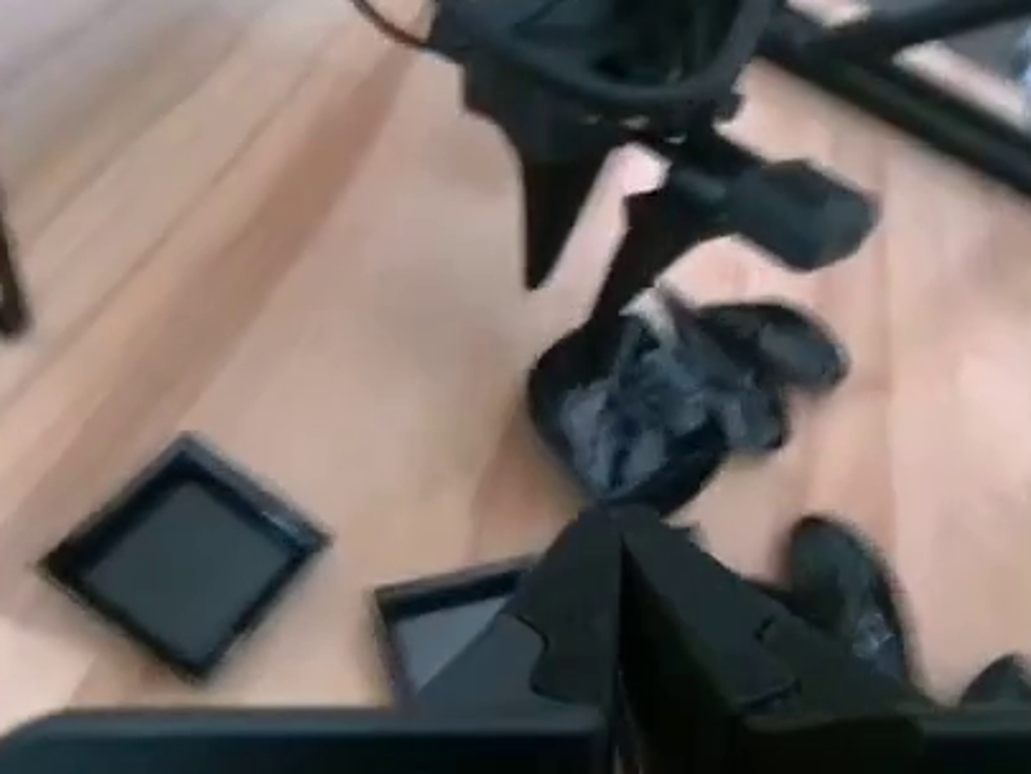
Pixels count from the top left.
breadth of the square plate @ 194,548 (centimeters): 6.0
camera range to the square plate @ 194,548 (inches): 10.4
